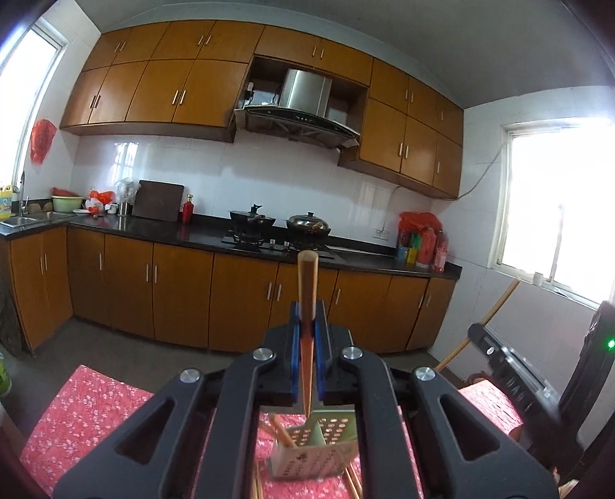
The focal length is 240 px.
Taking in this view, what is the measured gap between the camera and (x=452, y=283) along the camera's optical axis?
1739 mm

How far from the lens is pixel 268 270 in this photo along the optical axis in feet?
4.372

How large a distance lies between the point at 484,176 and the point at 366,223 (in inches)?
47.00

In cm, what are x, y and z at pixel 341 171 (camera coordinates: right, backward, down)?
(29.3, -189.8, -66.5)

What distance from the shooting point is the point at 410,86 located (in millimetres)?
1509

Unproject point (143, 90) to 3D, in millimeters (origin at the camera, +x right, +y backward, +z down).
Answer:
(-1133, -1058, -1115)

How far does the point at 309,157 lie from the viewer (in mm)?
1813

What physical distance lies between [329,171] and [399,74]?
109.8 cm

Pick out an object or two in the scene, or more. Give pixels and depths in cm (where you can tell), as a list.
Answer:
- wooden chopstick (308, 280): 9.2 cm
- dark counter (191, 233): 136.5 cm
- pale green perforated utensil holder (319, 457)

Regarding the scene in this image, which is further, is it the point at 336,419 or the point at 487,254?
the point at 487,254

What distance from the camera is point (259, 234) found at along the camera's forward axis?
4.951 ft

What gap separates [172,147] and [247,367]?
199.2 centimetres

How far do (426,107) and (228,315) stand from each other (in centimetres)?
223.6

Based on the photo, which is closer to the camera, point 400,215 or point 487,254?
point 487,254

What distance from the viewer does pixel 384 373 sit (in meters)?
0.065

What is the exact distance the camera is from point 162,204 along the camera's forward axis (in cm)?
153.2

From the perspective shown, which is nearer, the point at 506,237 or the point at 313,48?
the point at 313,48

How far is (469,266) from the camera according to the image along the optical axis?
165.0cm
